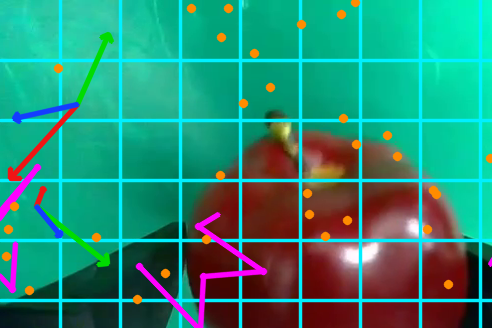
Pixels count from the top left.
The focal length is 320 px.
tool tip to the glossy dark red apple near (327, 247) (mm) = 44
